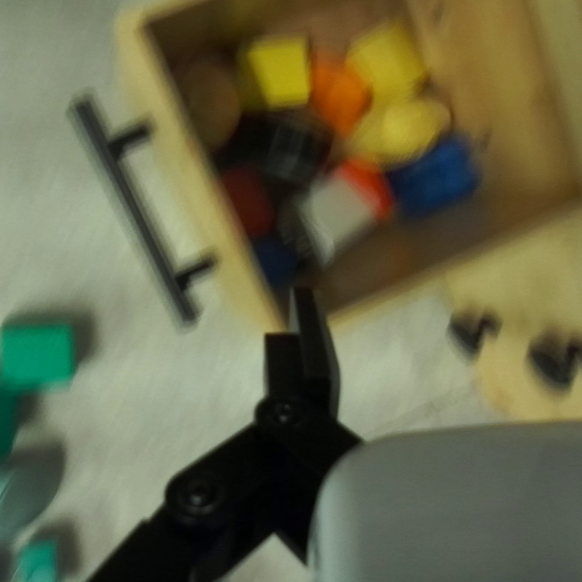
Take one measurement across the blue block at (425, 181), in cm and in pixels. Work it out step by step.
Physical size ≈ 5.2 cm
Edges: (395, 197), (472, 159)
Size in the image = √((472 - 395)² + (197 - 159)²) = 86 px
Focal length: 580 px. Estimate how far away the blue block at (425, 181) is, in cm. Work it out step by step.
Distance from the camera = focal length · physical size / size in the image = 580 · 5.2 / 86 = 35.1 cm
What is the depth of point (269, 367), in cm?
12.8
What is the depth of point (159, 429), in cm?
39.3
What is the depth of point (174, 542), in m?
0.09
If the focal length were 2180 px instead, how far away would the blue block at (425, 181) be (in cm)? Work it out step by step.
Distance from the camera = focal length · physical size / size in the image = 2180 · 5.2 / 86 = 131.8 cm
